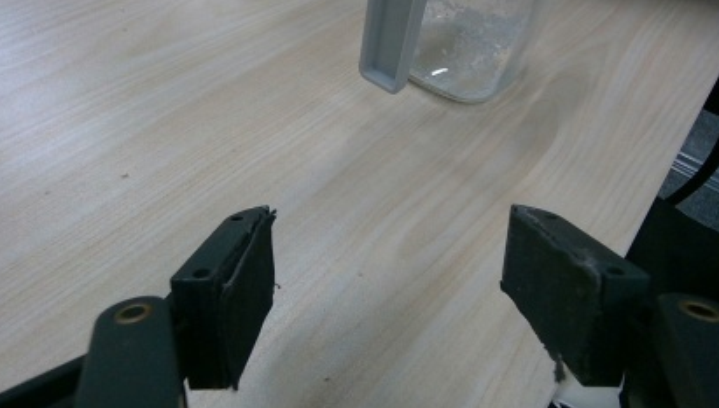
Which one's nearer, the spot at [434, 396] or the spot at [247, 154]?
spot at [434, 396]
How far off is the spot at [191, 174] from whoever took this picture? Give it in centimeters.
15.9
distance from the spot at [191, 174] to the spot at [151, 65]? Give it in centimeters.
7.9
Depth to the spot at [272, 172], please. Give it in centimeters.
16.3
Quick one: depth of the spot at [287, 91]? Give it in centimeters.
19.2
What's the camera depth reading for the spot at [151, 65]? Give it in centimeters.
19.6
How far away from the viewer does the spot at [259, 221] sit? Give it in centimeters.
8.8
